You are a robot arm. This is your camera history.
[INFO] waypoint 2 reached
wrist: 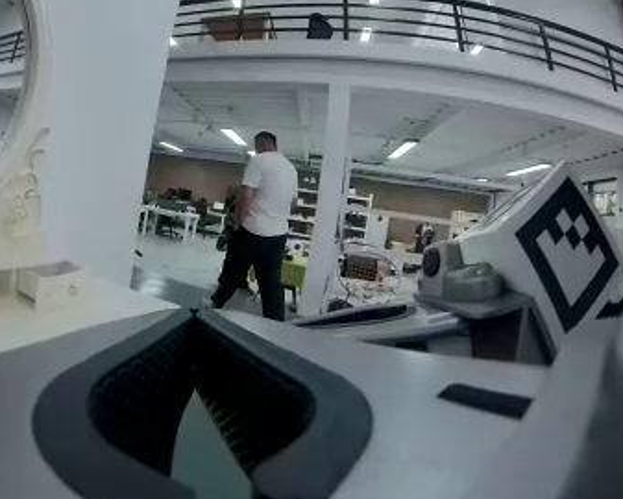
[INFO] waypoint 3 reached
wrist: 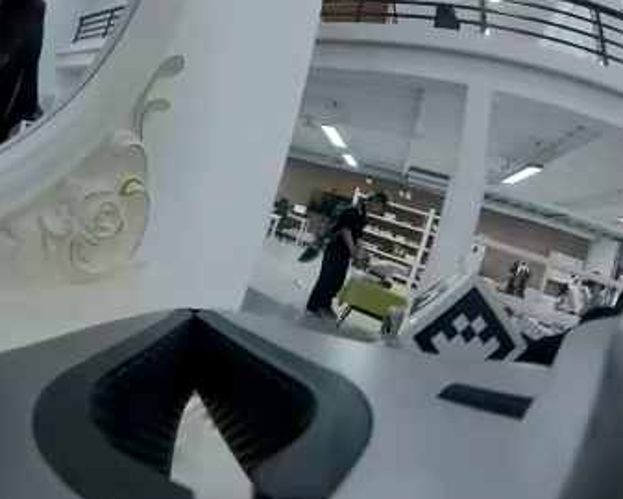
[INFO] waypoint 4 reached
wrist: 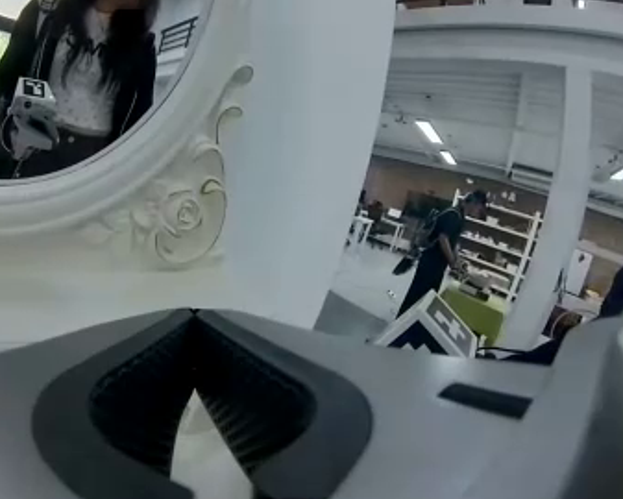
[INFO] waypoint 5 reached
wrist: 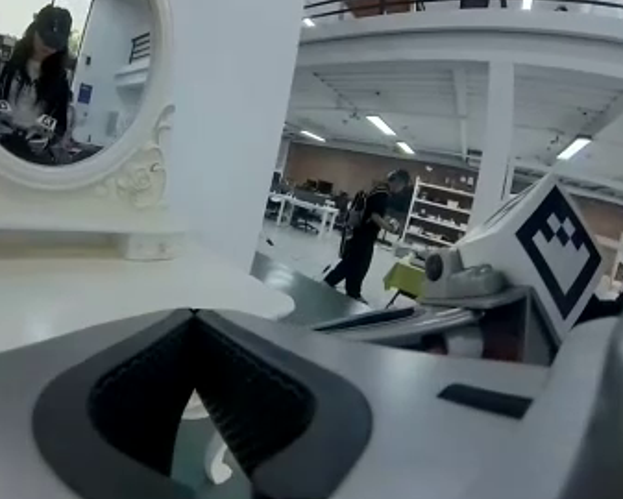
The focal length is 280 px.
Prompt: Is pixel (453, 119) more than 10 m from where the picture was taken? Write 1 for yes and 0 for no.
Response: 0

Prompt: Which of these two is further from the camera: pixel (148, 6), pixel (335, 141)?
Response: pixel (335, 141)

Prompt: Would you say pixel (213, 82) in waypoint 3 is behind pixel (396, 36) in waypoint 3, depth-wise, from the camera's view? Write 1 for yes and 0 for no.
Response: 0

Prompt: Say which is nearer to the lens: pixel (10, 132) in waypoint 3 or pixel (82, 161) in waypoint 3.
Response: pixel (10, 132) in waypoint 3

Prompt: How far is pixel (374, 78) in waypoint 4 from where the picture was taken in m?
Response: 0.73 m

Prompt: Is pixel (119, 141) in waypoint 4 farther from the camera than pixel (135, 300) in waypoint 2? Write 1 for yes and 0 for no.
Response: 0

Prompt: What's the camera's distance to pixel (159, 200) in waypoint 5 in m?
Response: 0.69 m

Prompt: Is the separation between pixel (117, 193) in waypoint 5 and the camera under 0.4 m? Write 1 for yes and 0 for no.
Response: 0

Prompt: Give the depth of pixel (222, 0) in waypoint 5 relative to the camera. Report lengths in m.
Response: 0.61 m

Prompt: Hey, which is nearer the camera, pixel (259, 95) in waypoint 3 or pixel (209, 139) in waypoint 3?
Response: pixel (209, 139) in waypoint 3

